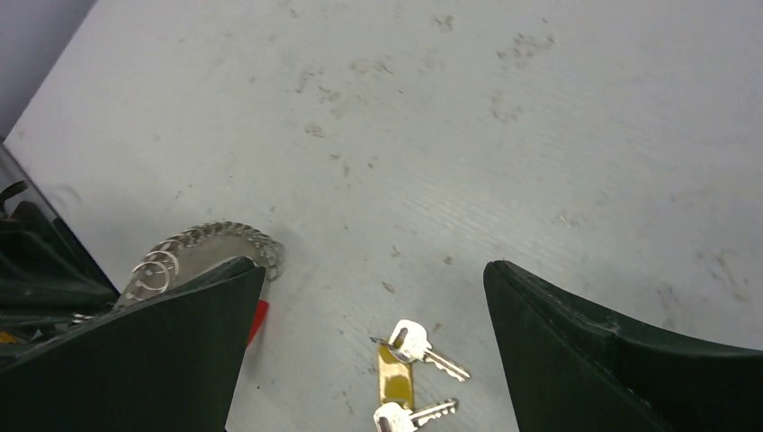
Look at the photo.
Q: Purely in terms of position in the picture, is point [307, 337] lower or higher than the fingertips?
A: Point [307, 337] is lower in the picture.
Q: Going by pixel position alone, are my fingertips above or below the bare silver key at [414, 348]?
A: In the camera image, the fingertips are above the bare silver key at [414, 348].
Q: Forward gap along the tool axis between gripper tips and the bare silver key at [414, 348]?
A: 1.2 centimetres ahead.
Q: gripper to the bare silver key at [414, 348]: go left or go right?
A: The answer is right.
